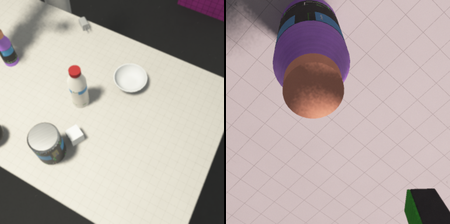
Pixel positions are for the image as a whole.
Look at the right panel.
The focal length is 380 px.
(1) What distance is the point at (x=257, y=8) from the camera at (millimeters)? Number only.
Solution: 283
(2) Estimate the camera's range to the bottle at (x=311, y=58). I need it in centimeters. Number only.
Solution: 18.2
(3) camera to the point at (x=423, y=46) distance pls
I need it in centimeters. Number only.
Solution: 30.9
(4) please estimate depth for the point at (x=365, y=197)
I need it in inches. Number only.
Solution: 14.8
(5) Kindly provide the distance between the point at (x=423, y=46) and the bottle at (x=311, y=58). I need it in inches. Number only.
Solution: 6.0
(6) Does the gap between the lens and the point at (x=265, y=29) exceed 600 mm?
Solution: No.
